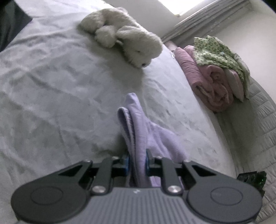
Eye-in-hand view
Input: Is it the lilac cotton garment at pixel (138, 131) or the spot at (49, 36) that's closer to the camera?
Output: The lilac cotton garment at pixel (138, 131).
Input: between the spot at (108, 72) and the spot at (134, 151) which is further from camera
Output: The spot at (108, 72).
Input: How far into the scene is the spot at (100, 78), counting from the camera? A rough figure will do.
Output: 237 millimeters.
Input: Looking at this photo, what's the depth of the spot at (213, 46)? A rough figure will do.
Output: 856 millimeters.
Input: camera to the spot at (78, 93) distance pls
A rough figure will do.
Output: 184 millimeters.
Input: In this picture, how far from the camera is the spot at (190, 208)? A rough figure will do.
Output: 47 millimeters.
